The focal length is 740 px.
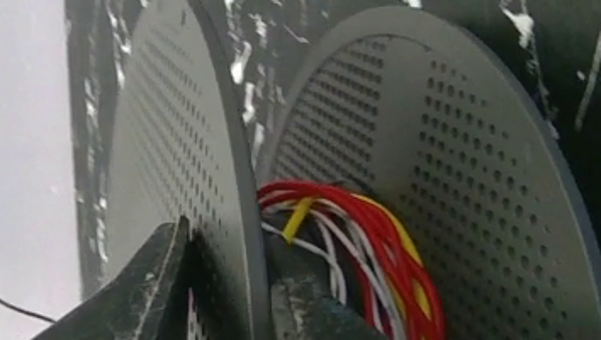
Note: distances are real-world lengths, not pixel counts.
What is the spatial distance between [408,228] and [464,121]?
1.45 inches

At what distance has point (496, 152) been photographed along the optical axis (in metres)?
0.178

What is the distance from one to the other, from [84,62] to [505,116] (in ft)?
1.311

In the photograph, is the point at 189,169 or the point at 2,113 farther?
the point at 2,113

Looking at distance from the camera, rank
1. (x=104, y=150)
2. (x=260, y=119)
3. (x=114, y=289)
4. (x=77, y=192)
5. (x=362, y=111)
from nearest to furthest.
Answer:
(x=114, y=289)
(x=362, y=111)
(x=260, y=119)
(x=104, y=150)
(x=77, y=192)

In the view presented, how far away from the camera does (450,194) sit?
0.192 metres

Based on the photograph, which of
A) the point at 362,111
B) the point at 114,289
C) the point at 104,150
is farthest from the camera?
the point at 104,150

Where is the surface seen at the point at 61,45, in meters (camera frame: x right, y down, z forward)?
(-0.197, -0.103, 0.589)

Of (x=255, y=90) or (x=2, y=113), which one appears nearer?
(x=255, y=90)

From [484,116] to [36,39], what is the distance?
480mm

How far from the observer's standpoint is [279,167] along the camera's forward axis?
0.283 metres

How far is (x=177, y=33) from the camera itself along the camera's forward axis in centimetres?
14.8

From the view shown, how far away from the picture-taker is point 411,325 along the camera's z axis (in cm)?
18.9

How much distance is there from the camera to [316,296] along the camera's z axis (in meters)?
0.107

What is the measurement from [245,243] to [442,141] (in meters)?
0.099

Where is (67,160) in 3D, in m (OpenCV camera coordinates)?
(-0.188, -0.007, 0.576)

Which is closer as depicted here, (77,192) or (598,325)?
(598,325)

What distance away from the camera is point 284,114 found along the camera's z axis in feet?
0.920

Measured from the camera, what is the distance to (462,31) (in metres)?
0.194

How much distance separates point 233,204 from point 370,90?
121mm

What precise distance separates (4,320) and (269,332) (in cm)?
48.7

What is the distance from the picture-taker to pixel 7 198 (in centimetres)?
54.9

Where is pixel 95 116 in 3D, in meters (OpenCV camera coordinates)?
(-0.141, -0.037, 0.495)
